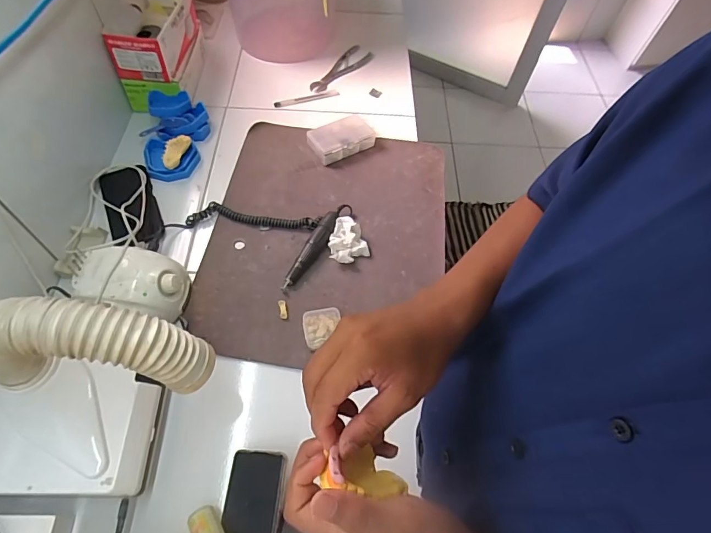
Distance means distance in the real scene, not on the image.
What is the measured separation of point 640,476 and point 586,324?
86 millimetres

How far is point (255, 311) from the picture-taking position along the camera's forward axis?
64.3 cm

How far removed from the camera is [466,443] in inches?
14.17

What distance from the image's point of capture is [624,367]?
0.846ft

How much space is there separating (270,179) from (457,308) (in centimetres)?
52.4

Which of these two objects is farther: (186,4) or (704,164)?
(186,4)

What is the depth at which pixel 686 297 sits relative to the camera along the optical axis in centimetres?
23.2

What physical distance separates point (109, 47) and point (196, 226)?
0.358 metres

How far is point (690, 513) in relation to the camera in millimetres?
219

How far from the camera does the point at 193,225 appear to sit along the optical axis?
713 mm

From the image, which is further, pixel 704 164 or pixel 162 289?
pixel 162 289

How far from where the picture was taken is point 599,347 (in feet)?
0.892

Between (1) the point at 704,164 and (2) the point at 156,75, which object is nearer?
(1) the point at 704,164

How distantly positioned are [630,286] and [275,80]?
934 mm

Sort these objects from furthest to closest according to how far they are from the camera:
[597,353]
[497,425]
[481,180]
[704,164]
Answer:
[481,180], [497,425], [597,353], [704,164]

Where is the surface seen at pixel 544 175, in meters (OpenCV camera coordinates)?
(0.177, -0.088, 0.414)

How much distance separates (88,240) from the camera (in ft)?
2.164

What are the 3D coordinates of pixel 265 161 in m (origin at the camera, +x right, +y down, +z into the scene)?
(-0.174, -0.202, 0.795)

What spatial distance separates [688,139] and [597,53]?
253.1cm

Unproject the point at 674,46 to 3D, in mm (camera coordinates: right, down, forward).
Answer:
(1538, -1074, 2122)

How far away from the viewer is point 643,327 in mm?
249

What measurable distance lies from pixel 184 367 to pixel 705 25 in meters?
2.665

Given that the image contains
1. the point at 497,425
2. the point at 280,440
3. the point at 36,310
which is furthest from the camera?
the point at 280,440
